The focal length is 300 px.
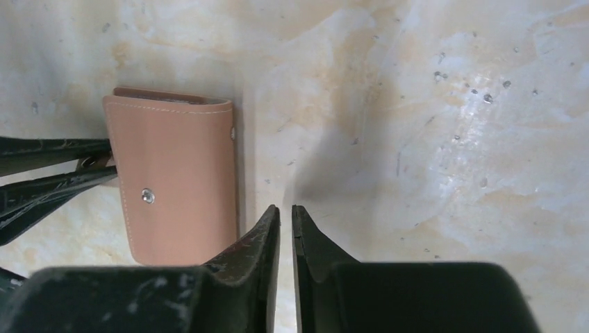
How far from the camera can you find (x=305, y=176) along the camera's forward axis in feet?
0.50

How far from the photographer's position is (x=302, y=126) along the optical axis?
14.3 cm

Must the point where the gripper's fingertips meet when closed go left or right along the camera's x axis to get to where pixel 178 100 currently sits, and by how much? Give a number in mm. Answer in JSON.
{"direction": "left", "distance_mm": 58}

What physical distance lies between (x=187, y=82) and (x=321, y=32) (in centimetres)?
7.3

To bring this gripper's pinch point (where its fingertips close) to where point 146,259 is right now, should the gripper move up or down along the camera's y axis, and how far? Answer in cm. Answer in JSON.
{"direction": "down", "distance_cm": 3.9}

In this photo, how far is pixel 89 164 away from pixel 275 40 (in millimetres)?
131

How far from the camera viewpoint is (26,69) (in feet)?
0.60

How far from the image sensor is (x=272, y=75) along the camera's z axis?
0.457 ft

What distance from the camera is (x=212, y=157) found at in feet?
0.48

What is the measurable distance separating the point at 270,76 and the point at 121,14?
0.285ft

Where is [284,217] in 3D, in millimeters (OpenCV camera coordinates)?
(-6, 27, 163)

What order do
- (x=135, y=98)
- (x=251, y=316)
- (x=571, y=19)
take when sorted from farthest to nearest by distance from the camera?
(x=135, y=98), (x=571, y=19), (x=251, y=316)

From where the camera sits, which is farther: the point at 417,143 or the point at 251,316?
the point at 417,143

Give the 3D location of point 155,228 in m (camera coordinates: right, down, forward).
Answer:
(-0.082, 0.036, 0.177)

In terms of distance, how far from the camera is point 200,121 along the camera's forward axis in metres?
0.14

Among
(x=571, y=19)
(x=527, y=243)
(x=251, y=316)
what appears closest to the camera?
(x=251, y=316)

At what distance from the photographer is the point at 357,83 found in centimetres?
13.0

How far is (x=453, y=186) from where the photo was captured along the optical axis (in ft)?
0.43

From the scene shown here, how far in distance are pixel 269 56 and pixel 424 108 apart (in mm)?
72

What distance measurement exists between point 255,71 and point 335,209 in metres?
0.08

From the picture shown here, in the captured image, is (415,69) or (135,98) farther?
(135,98)

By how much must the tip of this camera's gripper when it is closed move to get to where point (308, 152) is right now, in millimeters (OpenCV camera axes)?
(10, -28, -2)

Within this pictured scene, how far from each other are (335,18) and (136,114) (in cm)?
10.7

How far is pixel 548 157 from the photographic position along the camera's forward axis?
0.12 m

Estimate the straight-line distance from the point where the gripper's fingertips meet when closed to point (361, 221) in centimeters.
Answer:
3.8

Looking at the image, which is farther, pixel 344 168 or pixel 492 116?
pixel 344 168

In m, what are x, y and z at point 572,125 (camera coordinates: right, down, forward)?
(0.104, -0.016, 0.111)
